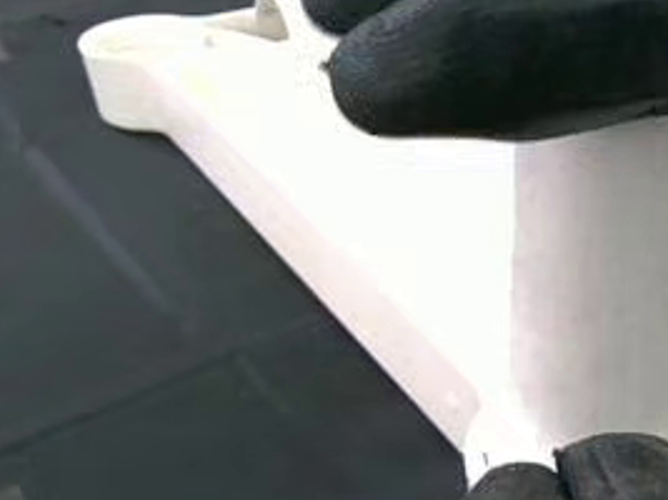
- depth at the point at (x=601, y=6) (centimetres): 13.7
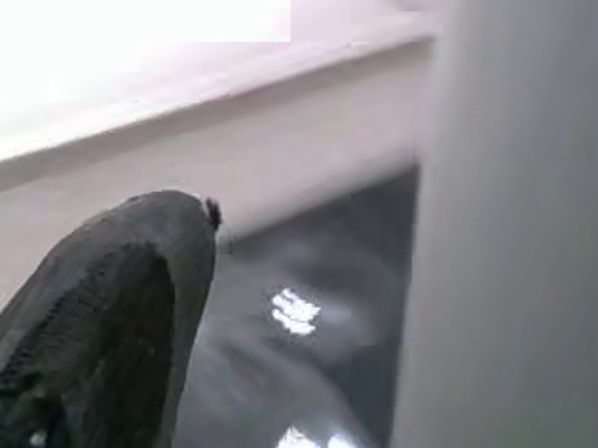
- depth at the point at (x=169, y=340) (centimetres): 8.5
